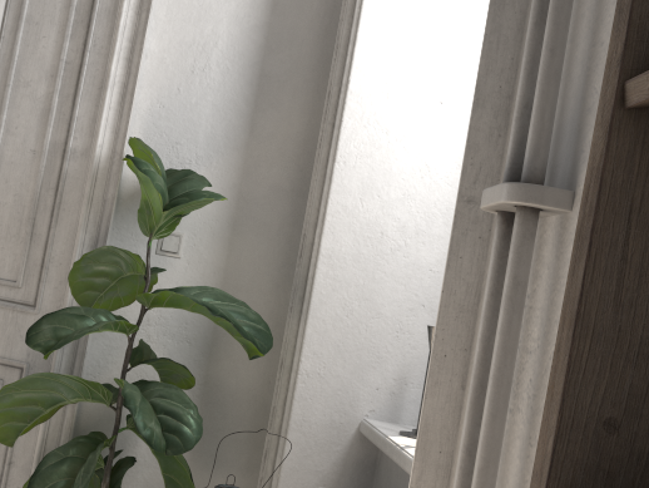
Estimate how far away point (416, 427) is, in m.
2.83
